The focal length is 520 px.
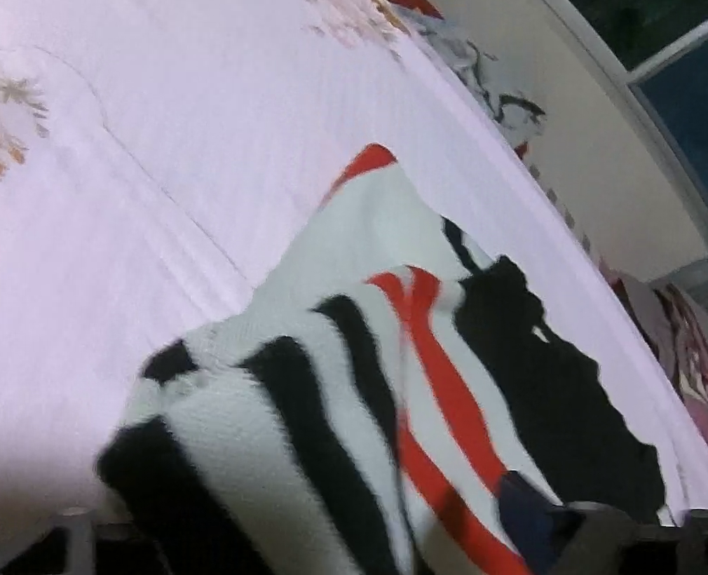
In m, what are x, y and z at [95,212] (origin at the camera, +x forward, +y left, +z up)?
(0.146, 0.079, 0.025)

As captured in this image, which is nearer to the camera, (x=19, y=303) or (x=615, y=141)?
(x=19, y=303)

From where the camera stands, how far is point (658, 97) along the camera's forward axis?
153.4 centimetres

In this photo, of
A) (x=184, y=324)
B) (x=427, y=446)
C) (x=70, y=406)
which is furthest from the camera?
(x=427, y=446)

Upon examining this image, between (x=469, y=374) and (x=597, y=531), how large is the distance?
126mm

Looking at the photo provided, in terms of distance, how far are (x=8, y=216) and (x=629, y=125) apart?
187.5 centimetres

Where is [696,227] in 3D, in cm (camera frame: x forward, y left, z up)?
(162.9, -124.3, 26.1)

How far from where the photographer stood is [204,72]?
0.220 meters

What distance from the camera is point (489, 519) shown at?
173 mm

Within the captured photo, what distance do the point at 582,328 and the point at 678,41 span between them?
5.441ft

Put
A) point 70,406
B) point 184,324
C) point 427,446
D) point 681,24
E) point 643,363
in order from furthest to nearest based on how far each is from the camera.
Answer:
point 681,24
point 643,363
point 427,446
point 184,324
point 70,406

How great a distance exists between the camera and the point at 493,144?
449mm

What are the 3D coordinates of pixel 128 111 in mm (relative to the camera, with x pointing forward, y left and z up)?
(177, 85, 68)

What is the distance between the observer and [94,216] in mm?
146

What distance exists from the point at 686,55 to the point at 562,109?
0.519 m

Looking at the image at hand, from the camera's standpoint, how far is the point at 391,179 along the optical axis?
246 mm

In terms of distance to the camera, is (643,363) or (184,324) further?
(643,363)

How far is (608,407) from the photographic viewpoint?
0.326 metres

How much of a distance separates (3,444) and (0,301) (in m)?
0.037

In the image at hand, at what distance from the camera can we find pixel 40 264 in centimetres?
12.4

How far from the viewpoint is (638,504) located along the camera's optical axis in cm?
28.8

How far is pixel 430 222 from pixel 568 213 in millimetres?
1631

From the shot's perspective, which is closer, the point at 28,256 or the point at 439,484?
the point at 28,256
